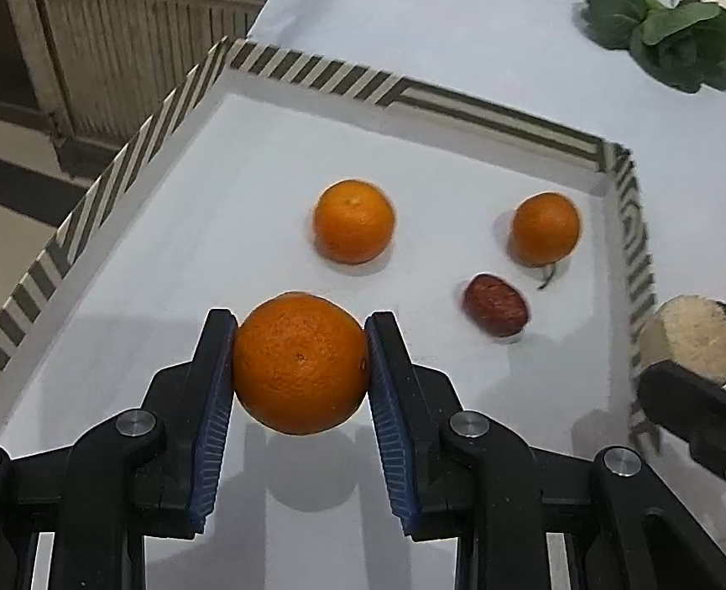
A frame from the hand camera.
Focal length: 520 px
### What's the camera depth reading for point (257, 103)? Answer in a sentence.
The distance between the lens and point (257, 103) is 26.4 centimetres.

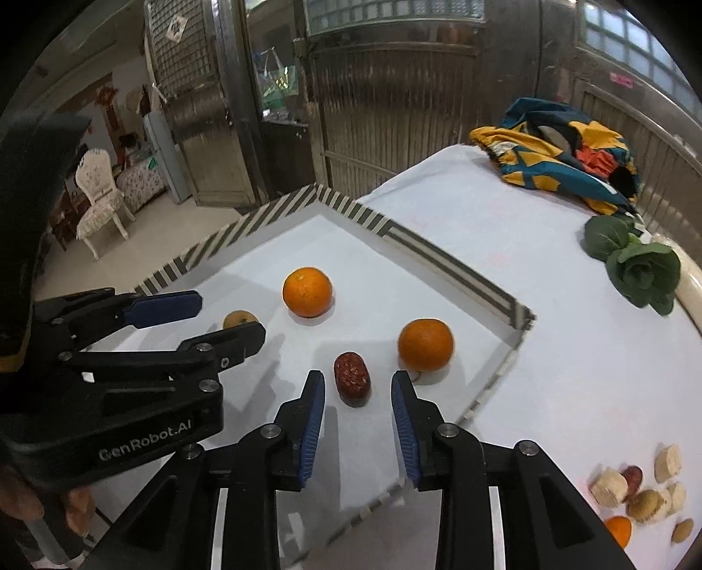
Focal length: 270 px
### What's the camera depth reading for the red date at (352, 378)? Answer in a sentence.
The distance between the lens and the red date at (352, 378) is 14.3 centimetres.

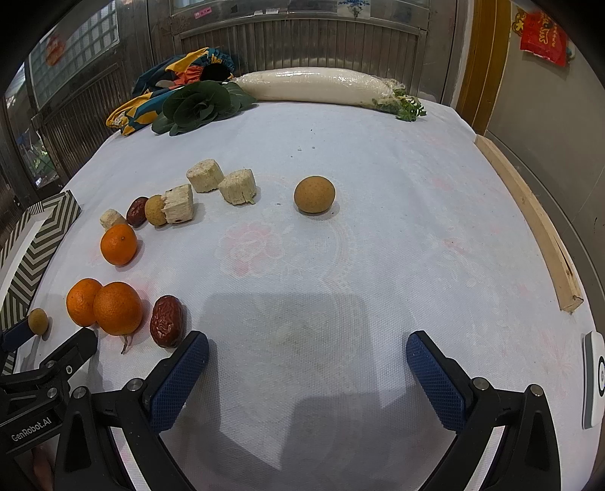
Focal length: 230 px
### What's the camera depth reading for point (336, 385)? Answer in a sentence.
The distance between the lens and point (336, 385) is 9.9 centimetres.

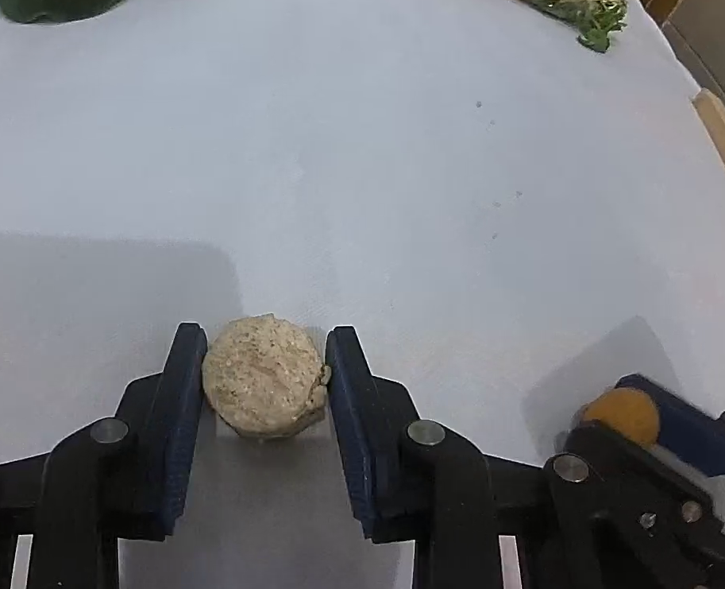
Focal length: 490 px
### What's the camera depth reading for point (52, 285)? Answer in a sentence.
The distance between the lens and point (52, 285) is 11.7 centimetres.

